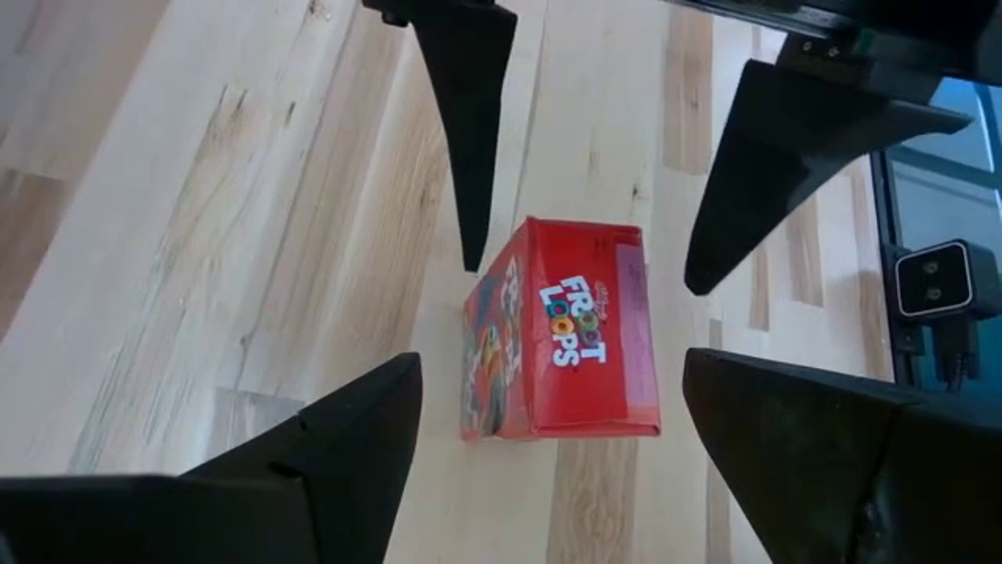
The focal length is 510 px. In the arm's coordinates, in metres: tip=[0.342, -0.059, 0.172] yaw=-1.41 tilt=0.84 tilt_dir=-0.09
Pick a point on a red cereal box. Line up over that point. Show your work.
Red cereal box: at (558, 351)
Spot straight below the gripper: (440, 466)
Gap right in the image ≈ 0.018 m
Gap up in the image ≈ 0.020 m
Image right, in the arm's axes = (cos(yaw), sin(yaw)) = (cos(-1.41), sin(-1.41)) = (0.160, -0.987)
Image up, in the arm's axes = (-sin(yaw), cos(yaw)) = (0.987, 0.160)
Move = gap right · image right + gap up · image up = 0.018 · (0.160, -0.987) + 0.020 · (0.987, 0.160) = (0.023, -0.015) m
Goal = tip + move = (0.342, -0.059) + (0.023, -0.015) = (0.365, -0.074) m
Distance to move = √(0.023² + (-0.015)²) = 0.027 m
Lined up already (within 0.02 m)? 0.027 ≥ 0.02, so no
